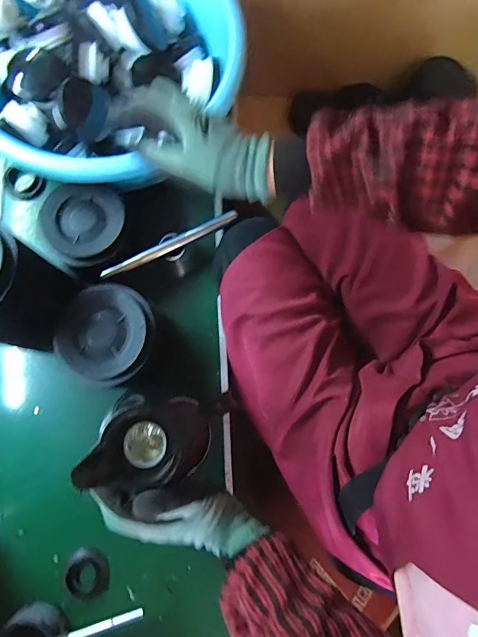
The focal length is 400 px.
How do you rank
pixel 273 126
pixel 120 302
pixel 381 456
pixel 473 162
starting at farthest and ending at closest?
pixel 273 126
pixel 120 302
pixel 381 456
pixel 473 162

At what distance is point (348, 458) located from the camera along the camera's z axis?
44.4 cm

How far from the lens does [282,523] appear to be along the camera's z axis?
2.499 ft

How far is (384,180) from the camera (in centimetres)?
33.5

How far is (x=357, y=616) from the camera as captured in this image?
0.35 metres

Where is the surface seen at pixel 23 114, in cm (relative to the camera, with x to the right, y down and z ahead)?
(-26.6, -25.2, 49.7)

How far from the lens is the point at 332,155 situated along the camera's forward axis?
0.34 meters

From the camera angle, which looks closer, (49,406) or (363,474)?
(363,474)

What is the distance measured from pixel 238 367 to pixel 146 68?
44.4 cm

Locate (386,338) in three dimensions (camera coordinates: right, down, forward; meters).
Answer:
(0.198, 0.027, 0.542)

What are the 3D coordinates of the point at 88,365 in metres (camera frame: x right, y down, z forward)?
(-0.176, 0.055, 0.470)

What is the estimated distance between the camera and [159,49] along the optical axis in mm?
557

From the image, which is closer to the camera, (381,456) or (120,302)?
(381,456)

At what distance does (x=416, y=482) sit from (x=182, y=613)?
0.38m

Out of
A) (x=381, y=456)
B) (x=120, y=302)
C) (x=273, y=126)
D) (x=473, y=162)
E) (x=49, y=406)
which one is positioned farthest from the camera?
(x=273, y=126)

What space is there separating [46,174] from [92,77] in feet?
0.57

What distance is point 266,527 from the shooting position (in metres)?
0.42

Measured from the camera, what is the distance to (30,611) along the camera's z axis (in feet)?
1.57

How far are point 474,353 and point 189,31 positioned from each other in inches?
23.35

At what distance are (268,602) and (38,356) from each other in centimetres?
41.9

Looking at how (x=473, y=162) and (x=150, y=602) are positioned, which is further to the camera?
(x=150, y=602)

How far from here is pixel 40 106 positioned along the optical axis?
0.51 metres

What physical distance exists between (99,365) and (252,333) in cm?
19.2
